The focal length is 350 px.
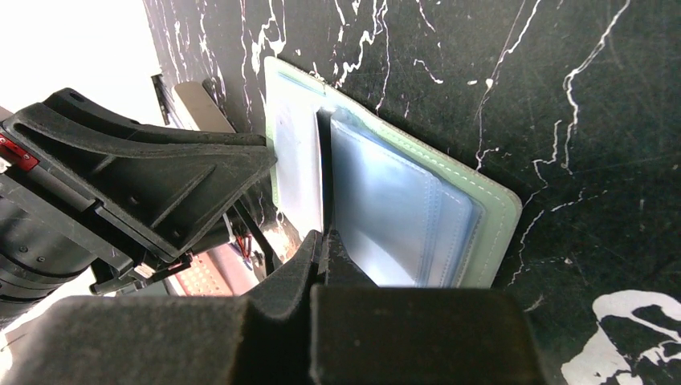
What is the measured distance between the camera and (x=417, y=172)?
122mm

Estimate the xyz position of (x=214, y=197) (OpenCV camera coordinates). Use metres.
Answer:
(-0.076, 0.001, 0.209)

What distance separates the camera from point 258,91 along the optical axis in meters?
0.230

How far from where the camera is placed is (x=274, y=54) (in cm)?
19.3

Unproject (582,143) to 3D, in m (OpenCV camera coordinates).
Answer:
(0.056, -0.012, 0.080)

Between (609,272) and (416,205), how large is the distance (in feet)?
0.196

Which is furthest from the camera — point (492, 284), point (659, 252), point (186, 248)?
point (186, 248)

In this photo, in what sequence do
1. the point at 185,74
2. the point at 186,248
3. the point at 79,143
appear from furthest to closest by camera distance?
the point at 185,74, the point at 186,248, the point at 79,143

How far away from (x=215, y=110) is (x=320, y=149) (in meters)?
0.196

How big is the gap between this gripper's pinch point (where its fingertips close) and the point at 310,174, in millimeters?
46

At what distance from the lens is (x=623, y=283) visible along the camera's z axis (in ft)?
0.273

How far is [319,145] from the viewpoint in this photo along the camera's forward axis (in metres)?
0.165

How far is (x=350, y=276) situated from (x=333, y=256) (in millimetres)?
18

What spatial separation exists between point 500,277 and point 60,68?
0.623 metres

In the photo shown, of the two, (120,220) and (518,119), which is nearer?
(518,119)

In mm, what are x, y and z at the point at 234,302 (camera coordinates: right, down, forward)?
(-11, 11, 35)

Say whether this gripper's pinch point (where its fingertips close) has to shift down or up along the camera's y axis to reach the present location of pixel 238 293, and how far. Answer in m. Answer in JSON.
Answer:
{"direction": "down", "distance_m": 0.174}

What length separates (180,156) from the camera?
0.191 meters

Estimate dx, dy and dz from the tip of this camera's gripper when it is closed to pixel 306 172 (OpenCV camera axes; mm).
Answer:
(-11, -30, 39)

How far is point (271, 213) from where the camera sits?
30.5 cm

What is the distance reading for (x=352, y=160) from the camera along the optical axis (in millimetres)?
153

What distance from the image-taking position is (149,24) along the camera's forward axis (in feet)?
1.537

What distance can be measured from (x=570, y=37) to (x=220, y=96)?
28.6cm

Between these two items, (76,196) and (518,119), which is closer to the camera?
(518,119)

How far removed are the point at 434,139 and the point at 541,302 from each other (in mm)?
61

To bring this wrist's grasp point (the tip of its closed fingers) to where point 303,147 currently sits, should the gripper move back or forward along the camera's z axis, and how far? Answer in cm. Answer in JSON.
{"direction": "forward", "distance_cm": 3.4}

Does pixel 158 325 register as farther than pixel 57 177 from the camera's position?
No
